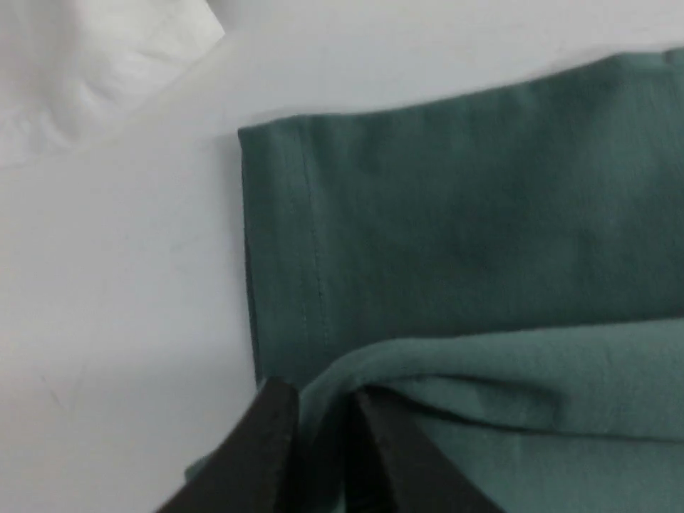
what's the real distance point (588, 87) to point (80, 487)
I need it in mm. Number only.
203
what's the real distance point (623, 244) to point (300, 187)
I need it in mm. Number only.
96
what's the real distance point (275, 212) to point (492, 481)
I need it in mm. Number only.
102
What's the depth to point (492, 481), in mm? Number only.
168
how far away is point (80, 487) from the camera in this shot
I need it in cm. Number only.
20.5
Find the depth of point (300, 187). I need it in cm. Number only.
20.6
